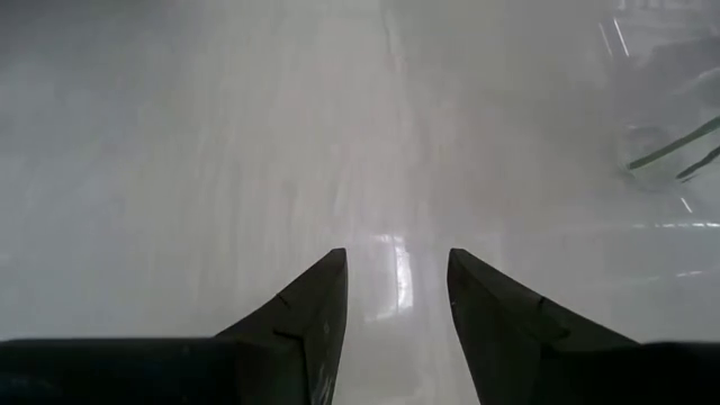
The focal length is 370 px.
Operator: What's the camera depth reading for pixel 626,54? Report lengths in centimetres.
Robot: The depth is 28.8 centimetres.
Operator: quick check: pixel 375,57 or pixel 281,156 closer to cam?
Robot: The nearer one is pixel 281,156.
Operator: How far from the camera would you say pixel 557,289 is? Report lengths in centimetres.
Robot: 21.6 centimetres.
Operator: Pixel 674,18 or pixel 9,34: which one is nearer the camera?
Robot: Pixel 9,34 is nearer.
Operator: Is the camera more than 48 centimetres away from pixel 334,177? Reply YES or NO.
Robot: NO
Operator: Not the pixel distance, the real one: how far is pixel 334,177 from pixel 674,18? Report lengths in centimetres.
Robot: They're about 33.4 centimetres apart.
